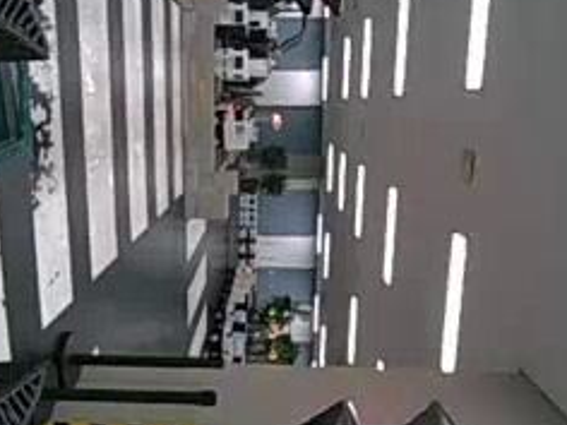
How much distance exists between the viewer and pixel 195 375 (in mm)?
3130

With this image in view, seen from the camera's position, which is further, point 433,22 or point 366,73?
point 366,73

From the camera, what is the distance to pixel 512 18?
3.549m

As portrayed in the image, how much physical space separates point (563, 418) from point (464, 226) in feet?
5.812

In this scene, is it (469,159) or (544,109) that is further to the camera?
(469,159)

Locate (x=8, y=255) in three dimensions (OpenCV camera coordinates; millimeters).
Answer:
(-1203, 190, 2183)

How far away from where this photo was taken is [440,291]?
4.798m

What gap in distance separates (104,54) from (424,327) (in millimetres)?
3843

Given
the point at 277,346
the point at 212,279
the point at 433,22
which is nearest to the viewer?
the point at 433,22

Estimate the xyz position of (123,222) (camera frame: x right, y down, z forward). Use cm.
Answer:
(-122.8, 7.4, 390.8)

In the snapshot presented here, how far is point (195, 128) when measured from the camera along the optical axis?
7.023 meters

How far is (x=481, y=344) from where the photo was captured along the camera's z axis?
3.873 m

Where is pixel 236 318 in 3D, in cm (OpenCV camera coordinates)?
(-93.6, 206.9, 1015.8)

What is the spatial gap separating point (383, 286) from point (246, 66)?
14.945ft

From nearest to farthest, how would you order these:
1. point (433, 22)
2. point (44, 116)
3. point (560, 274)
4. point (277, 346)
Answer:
point (44, 116)
point (560, 274)
point (433, 22)
point (277, 346)

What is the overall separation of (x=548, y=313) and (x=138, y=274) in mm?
3032

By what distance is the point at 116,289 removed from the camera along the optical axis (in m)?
3.752

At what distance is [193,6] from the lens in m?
6.199

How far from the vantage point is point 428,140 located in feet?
17.429

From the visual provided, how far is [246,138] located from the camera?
371.74 inches

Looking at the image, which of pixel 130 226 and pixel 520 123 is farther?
pixel 130 226

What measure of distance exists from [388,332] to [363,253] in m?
1.817

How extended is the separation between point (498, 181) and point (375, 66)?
15.670ft
